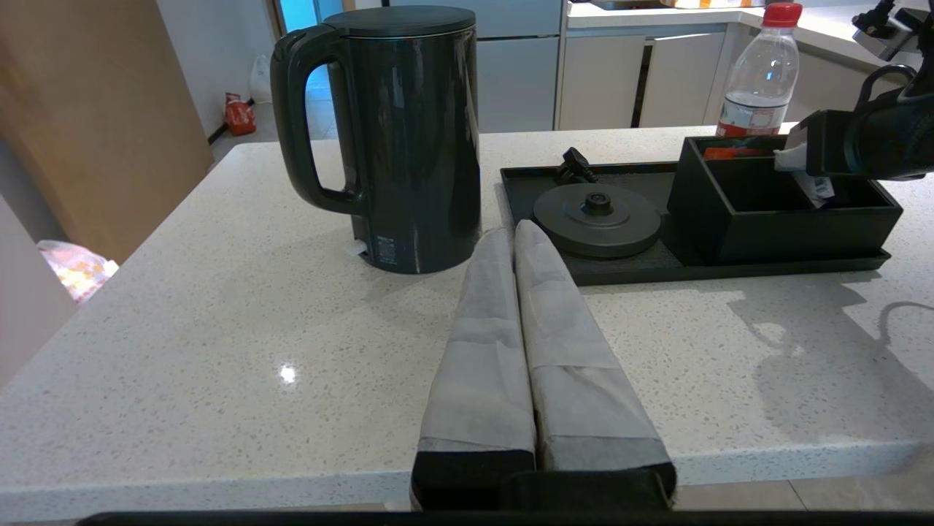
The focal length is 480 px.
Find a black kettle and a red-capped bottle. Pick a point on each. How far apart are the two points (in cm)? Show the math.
Black kettle: pixel (408, 138), depth ≈ 40.2 cm
Red-capped bottle: pixel (759, 72), depth ≈ 49.5 cm
Difference across the image ≈ 37.1 cm
Depth difference = 49.5 - 40.2 = 9.3 cm
Straight-line distance = sqrt(difference across the image^2 + depth difference^2) = sqrt(37.1^2 + 9.3^2) = 38.2 cm
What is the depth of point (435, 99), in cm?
39.1
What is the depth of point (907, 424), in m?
0.33
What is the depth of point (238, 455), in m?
0.32
